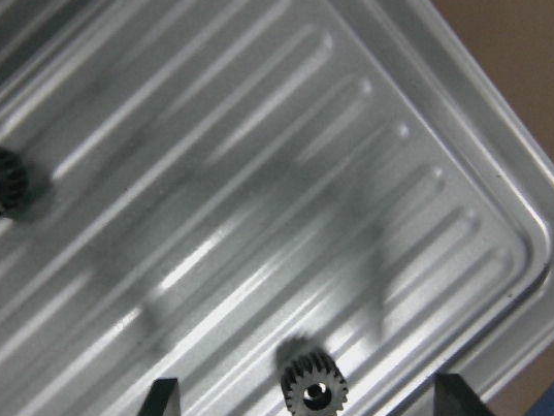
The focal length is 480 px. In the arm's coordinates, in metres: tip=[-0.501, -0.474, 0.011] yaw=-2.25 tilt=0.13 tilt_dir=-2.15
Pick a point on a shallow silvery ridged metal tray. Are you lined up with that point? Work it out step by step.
Shallow silvery ridged metal tray: pixel (272, 158)
Where the gripper would land: (303, 391)
Gap right in the picture ≈ -0.008 m
Gap up in the picture ≈ 0.078 m
Picture right, in the arm's axes = (cos(yaw), sin(yaw)) = (cos(-2.25), sin(-2.25)) = (-0.628, -0.778)
Picture up, in the arm's axes = (-sin(yaw), cos(yaw)) = (0.778, -0.628)
Move = gap right × picture right + gap up × picture up = -0.008 × (-0.628, -0.778) + 0.078 × (0.778, -0.628) = (0.066, -0.043) m
Goal = tip + move = (-0.501, -0.474) + (0.066, -0.043) = (-0.435, -0.517) m
Length of the move = √(0.066² + (-0.043)²) = 0.079 m
Lined up (within 0.02 m)? 0.079 ≥ 0.02, so no
